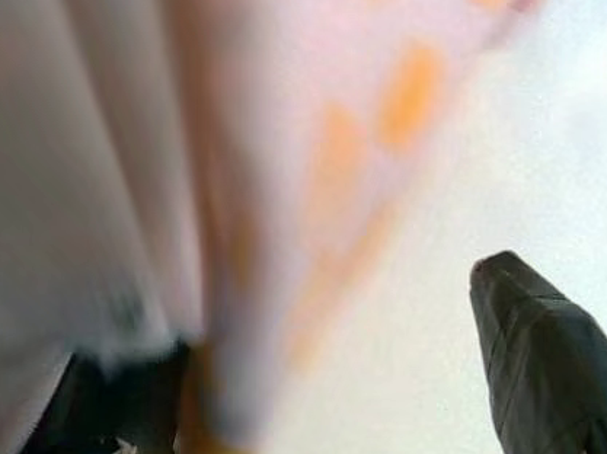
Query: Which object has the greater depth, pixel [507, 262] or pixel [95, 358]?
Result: pixel [507, 262]
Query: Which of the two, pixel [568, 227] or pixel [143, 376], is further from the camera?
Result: pixel [568, 227]
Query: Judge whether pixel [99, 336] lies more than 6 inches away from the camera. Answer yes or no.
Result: no
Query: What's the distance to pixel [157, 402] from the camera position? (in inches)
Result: 3.1
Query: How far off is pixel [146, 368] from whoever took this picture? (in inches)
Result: 3.2
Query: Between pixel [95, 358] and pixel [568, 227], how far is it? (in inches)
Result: 7.3
